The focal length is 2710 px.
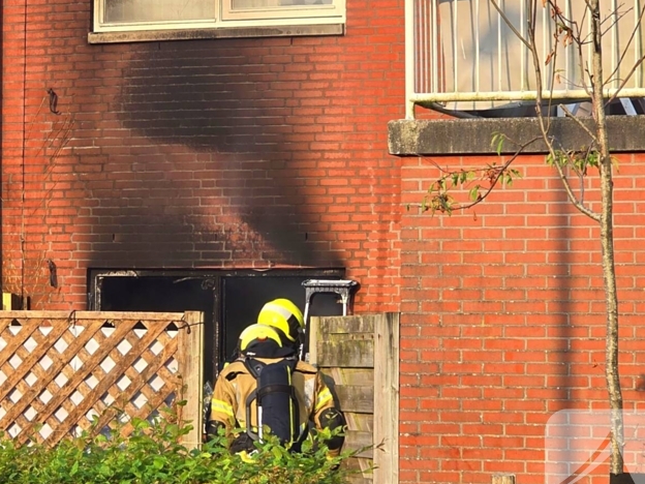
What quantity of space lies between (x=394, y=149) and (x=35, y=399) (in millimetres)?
2400

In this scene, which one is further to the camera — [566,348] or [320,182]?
[320,182]

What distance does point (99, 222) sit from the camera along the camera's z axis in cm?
2358

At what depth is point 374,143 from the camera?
22.5 m

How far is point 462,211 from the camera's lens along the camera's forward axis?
14.7 m

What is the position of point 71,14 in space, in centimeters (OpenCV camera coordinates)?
(-221, -200, 2386)

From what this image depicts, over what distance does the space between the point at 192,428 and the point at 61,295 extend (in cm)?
1094

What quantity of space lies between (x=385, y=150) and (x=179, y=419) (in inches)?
346

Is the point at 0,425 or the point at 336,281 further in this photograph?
the point at 336,281

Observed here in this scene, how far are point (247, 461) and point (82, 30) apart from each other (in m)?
13.3

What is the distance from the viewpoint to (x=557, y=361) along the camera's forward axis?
1439 centimetres

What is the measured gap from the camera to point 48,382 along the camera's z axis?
48.7 feet

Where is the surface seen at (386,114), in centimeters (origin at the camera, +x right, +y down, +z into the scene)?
(53, -106, 2247)

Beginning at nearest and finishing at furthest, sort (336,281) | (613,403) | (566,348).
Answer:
1. (613,403)
2. (566,348)
3. (336,281)

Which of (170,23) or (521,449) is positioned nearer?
(521,449)

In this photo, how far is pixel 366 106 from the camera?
74.1 ft

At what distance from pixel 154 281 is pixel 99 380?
9.07 meters

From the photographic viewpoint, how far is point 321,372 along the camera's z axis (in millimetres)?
16886

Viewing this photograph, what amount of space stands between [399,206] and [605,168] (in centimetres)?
1124

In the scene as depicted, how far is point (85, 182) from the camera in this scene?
77.6ft

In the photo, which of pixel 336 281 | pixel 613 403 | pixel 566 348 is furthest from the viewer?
pixel 336 281

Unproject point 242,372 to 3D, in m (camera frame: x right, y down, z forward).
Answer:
(-0.44, 0.72, 15.00)

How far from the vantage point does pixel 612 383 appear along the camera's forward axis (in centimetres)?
1109
